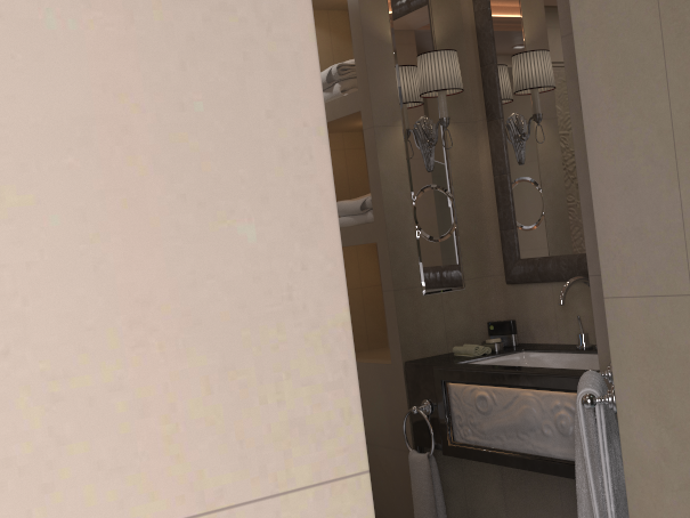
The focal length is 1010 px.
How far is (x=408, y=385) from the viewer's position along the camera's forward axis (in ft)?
12.9

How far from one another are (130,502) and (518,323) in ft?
11.9

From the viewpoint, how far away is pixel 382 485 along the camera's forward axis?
13.7 ft

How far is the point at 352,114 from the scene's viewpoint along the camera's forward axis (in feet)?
13.4

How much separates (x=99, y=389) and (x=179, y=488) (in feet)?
0.24

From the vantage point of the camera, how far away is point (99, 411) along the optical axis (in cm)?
55

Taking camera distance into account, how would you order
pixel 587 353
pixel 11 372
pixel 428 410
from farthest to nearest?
pixel 428 410
pixel 587 353
pixel 11 372

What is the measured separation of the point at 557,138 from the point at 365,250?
4.06 ft

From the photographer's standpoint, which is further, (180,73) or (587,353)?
(587,353)

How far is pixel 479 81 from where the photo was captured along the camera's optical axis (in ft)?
13.6

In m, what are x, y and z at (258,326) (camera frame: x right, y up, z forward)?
(-0.05, -0.04, 0.60)

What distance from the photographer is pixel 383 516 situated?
13.7 ft

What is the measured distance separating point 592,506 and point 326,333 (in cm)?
168

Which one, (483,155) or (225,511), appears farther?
(483,155)

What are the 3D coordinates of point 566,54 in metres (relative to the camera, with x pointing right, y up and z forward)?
(0.58, 0.54, 2.65)

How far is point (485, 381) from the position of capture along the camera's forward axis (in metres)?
3.42

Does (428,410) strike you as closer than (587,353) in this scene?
No

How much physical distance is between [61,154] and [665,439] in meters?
1.44

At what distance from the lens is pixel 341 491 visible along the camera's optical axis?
0.62 metres

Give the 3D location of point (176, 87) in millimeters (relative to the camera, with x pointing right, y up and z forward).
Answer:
(-97, 99, 586)

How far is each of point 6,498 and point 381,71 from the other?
140 inches

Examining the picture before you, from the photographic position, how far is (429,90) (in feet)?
12.7

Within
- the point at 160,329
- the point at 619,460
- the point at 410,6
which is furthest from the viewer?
the point at 410,6
